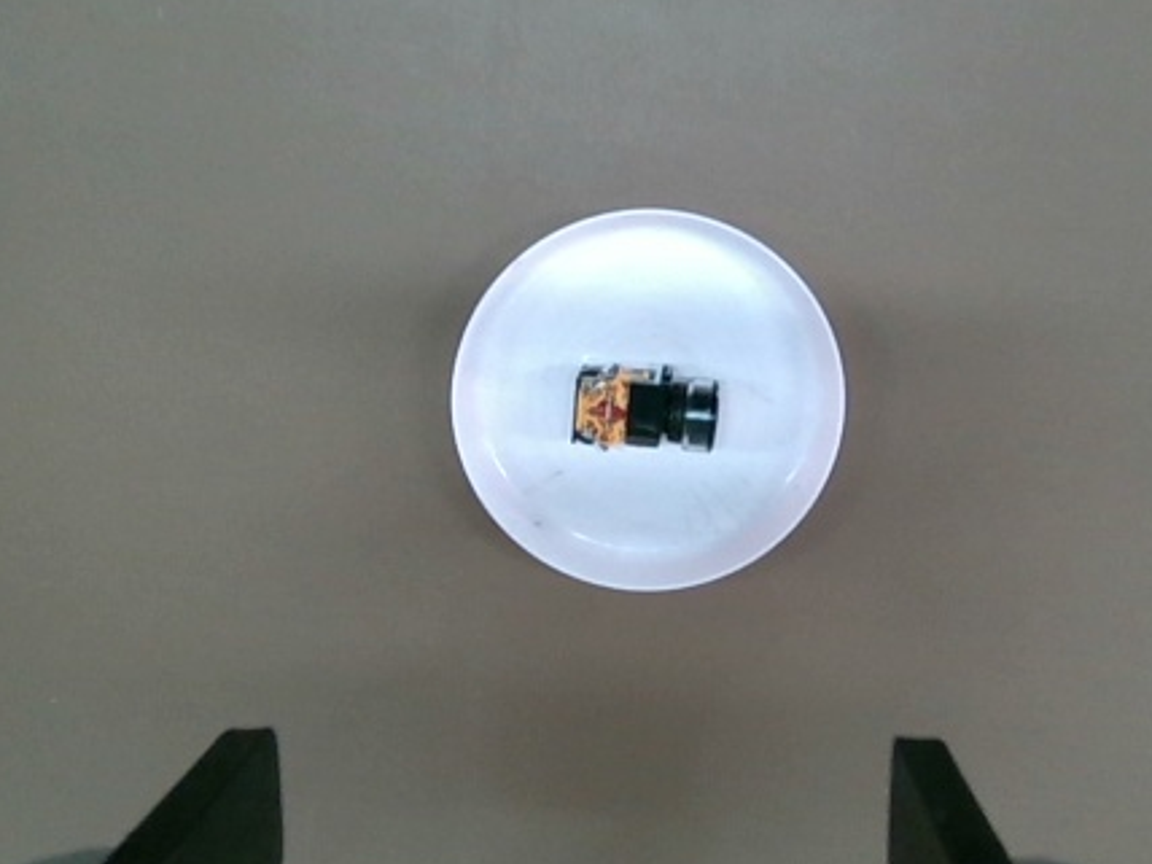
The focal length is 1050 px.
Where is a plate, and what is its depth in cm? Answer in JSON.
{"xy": [636, 286], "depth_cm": 49.7}
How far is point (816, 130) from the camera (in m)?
0.48
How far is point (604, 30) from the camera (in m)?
0.47
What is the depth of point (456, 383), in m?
0.48
